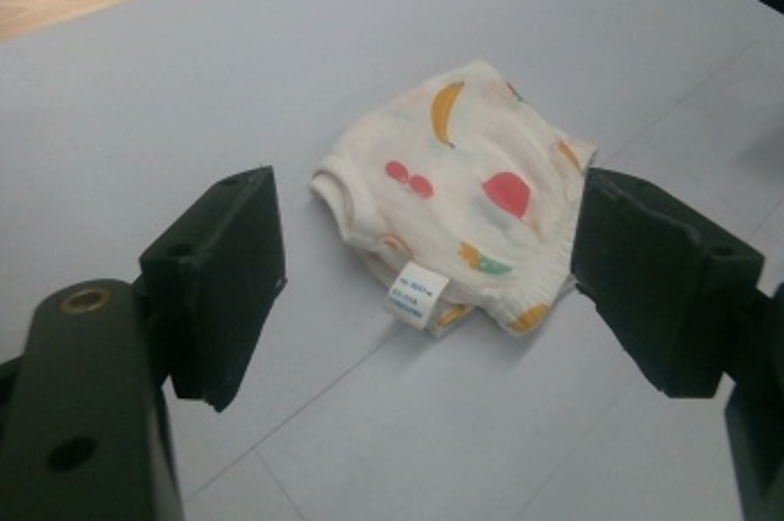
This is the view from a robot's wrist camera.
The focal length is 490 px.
- From the small white tag at column 415, row 288, in which camera directions and by how much does the cloth at column 449, row 180 lie? Left/right, up/down, forward/back please. Roughly is fine.
- 2 cm right, 6 cm up, 6 cm forward.
- Is the small white tag narrow enough for a 5.1 cm grip?
- Yes.
